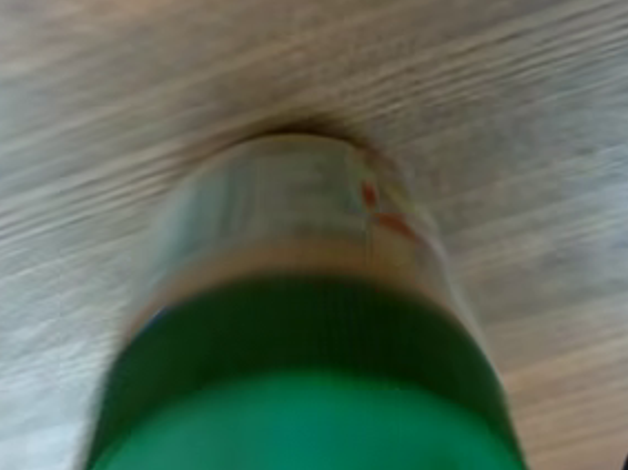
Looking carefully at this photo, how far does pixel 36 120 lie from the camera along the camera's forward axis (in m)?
0.154

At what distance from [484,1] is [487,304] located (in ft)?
0.243

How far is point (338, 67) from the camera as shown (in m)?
0.152

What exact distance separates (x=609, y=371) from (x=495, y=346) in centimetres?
3.2

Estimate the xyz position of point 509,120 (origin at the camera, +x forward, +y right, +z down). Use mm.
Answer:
(159, 42, -25)

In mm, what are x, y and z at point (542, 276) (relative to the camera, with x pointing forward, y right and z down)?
(178, 55, 10)

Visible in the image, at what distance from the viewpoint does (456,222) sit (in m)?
0.171

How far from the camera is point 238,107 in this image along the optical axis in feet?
0.508

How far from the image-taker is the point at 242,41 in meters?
0.148

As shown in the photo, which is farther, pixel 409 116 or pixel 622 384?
pixel 622 384

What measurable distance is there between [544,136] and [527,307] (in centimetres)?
4.5

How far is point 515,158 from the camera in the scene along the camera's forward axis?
16.4 centimetres

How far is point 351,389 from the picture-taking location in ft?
0.286

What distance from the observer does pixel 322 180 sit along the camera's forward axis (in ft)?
0.449

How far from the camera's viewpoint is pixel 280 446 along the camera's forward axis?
8.5 cm

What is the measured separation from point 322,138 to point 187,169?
0.031m

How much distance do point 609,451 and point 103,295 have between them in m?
0.145

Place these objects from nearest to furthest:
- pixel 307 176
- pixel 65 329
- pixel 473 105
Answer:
pixel 307 176 → pixel 473 105 → pixel 65 329

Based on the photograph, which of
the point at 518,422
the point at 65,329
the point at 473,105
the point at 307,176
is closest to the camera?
the point at 307,176

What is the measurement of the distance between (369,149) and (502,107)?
0.030m

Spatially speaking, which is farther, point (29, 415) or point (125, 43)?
point (29, 415)

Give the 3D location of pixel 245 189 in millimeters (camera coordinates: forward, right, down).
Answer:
(136, -13, -9)

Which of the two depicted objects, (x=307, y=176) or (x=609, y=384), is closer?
(x=307, y=176)
